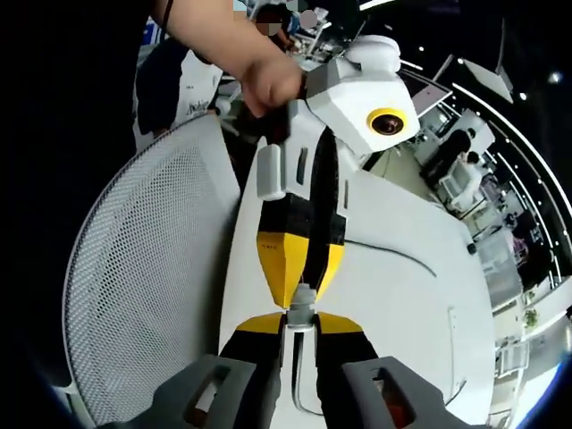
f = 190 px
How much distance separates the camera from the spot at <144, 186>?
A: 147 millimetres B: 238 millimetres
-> A
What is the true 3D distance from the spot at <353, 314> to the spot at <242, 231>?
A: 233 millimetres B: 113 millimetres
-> A
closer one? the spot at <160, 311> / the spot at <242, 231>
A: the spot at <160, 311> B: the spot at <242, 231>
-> A
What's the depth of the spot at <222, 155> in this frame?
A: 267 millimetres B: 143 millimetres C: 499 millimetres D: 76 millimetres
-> A
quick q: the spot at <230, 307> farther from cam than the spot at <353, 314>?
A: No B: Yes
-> A
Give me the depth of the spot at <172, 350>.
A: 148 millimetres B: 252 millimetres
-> A
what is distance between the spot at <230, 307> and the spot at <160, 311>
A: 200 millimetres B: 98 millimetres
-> B
